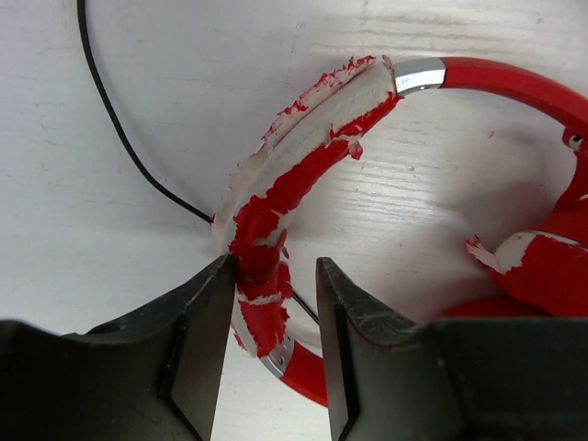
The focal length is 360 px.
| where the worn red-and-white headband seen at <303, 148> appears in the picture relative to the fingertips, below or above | Above. |
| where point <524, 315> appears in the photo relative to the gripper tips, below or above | Below. |
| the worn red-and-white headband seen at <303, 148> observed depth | 12 centimetres. |
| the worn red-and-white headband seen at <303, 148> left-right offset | 1 centimetre right. |
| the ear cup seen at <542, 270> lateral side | Right. |
